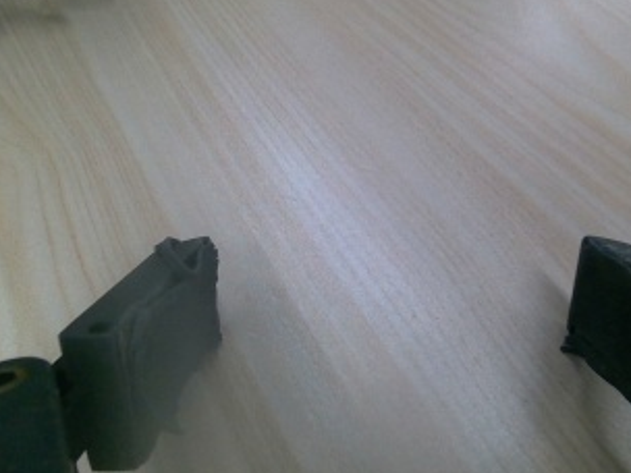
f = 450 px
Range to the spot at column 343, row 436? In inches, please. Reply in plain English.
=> The spot at column 343, row 436 sits 4 inches from the camera.
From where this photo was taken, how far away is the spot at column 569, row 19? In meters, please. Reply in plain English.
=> The z-distance from the camera to the spot at column 569, row 19 is 0.15 meters.
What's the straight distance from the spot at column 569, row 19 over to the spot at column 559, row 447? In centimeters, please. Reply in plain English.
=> The straight-line distance between the spot at column 569, row 19 and the spot at column 559, row 447 is 14 centimeters.
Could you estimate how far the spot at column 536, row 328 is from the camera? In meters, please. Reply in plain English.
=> The distance from the camera to the spot at column 536, row 328 is 0.10 meters.
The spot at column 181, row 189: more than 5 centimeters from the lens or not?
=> yes
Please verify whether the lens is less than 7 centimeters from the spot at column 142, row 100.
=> no
